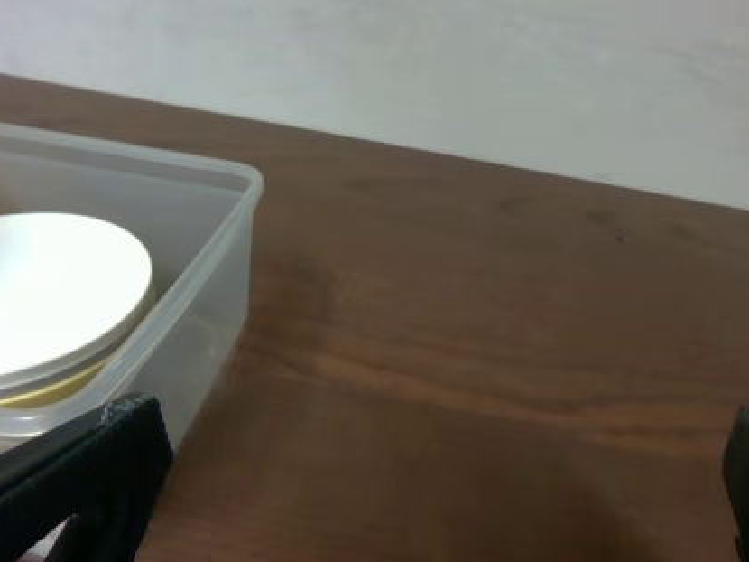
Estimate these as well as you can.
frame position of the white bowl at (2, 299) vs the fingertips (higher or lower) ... Higher
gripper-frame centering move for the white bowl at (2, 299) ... Left 23cm, down 8cm
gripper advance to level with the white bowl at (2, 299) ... 19cm
